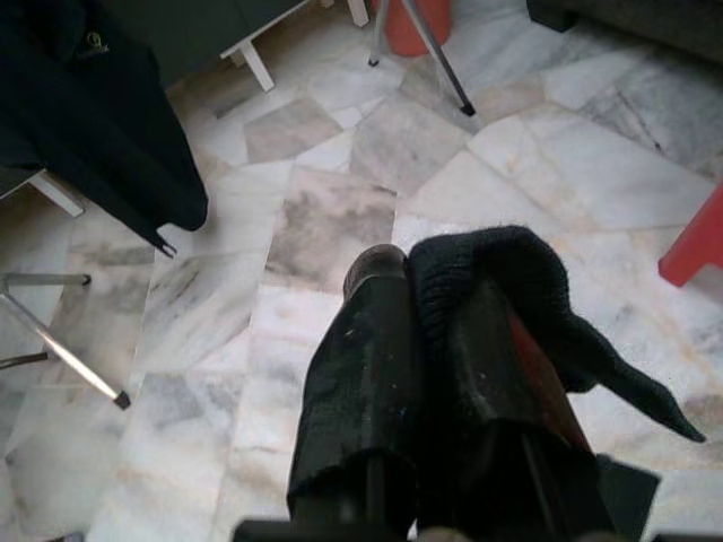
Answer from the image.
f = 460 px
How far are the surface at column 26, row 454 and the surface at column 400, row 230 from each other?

Roughly 92.2 cm

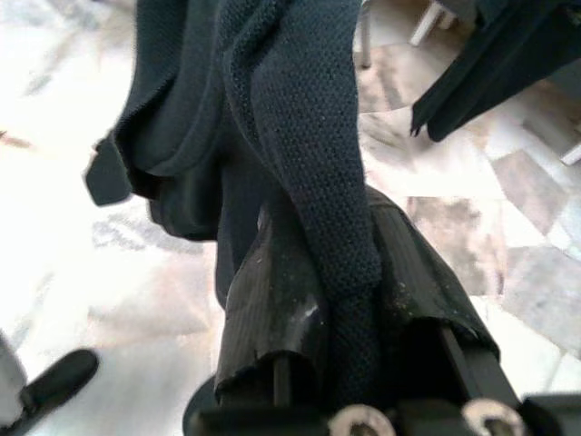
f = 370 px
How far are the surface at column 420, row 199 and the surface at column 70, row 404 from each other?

Roughly 92.0 cm

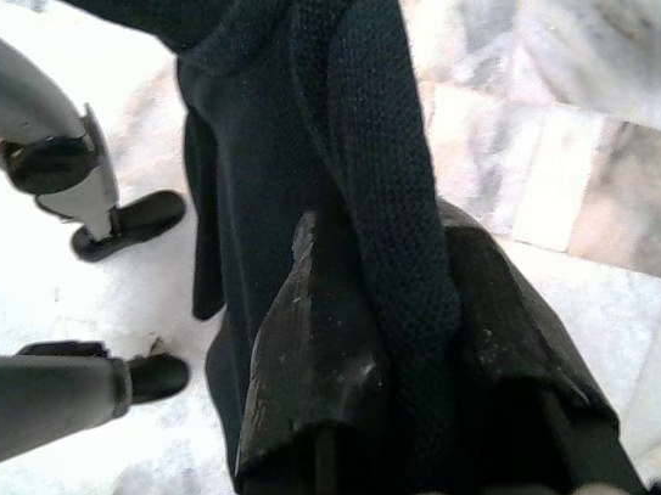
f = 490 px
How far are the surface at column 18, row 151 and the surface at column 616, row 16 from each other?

Roughly 105.6 cm

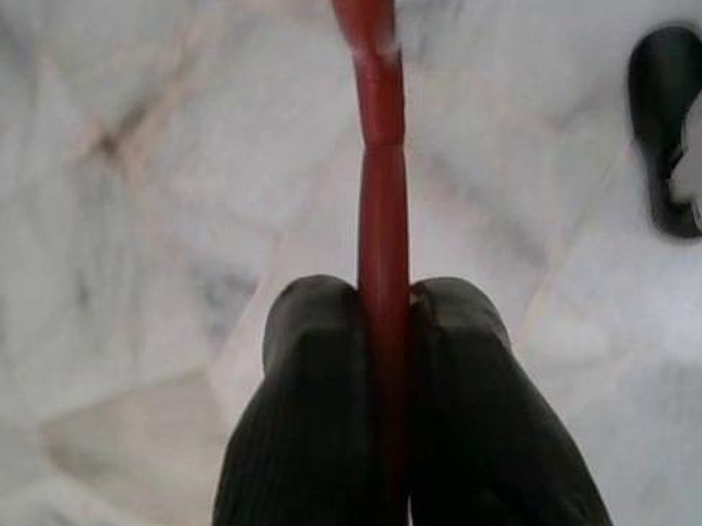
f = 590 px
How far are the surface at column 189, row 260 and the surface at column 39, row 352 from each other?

Roughly 29.4 cm

